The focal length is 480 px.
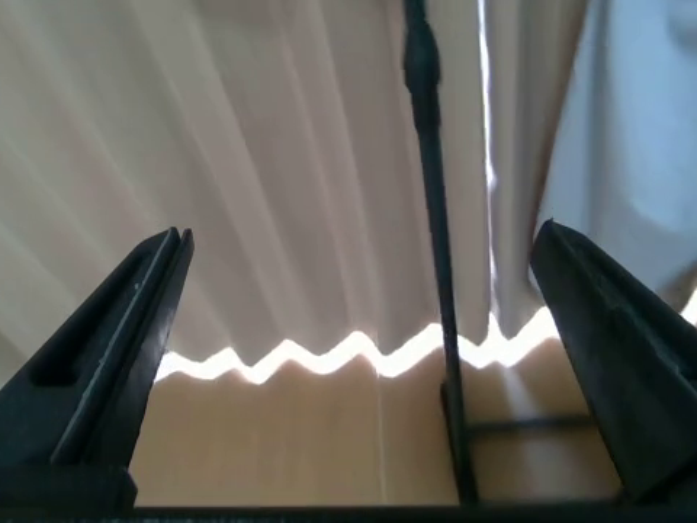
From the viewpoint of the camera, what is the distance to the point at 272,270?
109.2 cm

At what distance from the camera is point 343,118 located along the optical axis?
80.1 cm

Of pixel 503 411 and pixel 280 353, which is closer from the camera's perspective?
pixel 503 411

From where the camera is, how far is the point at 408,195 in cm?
94.3

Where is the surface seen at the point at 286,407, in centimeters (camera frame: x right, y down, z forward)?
(-15.5, 36.4, 117.7)

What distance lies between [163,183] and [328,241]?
1.170ft

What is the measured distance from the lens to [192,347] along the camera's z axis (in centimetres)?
132.0

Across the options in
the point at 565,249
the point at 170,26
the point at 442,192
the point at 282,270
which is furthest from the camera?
the point at 282,270

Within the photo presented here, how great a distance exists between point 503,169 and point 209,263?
2.149 feet

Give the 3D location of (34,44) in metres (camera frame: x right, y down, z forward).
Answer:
(-0.498, -0.345, 0.724)

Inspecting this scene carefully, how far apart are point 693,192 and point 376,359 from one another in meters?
0.79

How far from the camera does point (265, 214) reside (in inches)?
38.24

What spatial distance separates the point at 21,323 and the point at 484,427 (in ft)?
4.02

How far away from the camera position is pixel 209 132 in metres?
0.84

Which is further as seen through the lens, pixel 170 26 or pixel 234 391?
pixel 234 391

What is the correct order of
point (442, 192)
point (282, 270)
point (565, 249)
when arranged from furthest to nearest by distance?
point (282, 270)
point (442, 192)
point (565, 249)

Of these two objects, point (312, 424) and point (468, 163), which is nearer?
point (468, 163)

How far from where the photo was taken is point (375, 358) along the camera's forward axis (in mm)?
1220

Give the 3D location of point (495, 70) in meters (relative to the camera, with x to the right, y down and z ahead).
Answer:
(0.223, -0.290, 0.731)

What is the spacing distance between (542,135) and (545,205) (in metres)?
0.12

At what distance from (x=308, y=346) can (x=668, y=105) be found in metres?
0.96

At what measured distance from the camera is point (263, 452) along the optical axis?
1107 mm

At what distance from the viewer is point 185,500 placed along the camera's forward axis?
1.06 m
